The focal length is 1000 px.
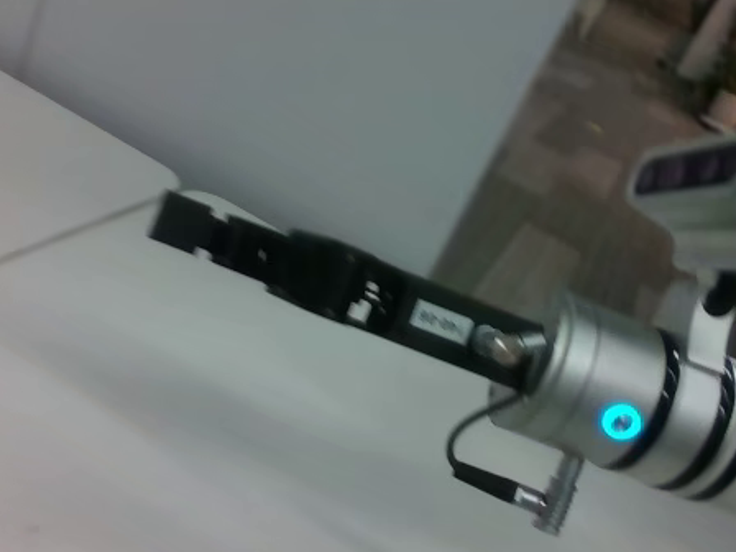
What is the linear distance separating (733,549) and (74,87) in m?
0.60

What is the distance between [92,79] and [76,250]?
0.24 metres

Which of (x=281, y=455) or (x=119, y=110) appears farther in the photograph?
(x=119, y=110)

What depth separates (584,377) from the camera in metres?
0.37

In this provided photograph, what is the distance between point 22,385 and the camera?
487 millimetres

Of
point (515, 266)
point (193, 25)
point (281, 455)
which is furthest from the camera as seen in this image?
point (515, 266)

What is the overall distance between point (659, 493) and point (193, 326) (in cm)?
32.0

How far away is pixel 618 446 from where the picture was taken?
0.38 metres

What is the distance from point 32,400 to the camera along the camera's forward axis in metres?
0.48

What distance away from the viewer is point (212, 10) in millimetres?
754

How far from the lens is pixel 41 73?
2.692ft

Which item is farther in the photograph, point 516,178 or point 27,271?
point 516,178

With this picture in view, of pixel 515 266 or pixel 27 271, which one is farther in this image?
pixel 515 266

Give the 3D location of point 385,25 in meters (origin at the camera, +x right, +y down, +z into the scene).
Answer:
(0.012, -0.179, 0.717)

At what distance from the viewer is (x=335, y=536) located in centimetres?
48.6

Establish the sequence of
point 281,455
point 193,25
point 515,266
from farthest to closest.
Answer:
point 515,266
point 193,25
point 281,455

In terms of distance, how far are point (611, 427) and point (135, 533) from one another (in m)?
0.21

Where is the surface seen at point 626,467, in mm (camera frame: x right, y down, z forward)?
(98, 73, 384)

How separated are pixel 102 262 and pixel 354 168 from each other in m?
0.22

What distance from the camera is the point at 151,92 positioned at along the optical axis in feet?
2.60

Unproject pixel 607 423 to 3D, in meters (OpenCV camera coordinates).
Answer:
(0.088, 0.055, 0.374)

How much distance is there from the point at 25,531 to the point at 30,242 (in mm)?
242

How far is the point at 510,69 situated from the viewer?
70.2 centimetres
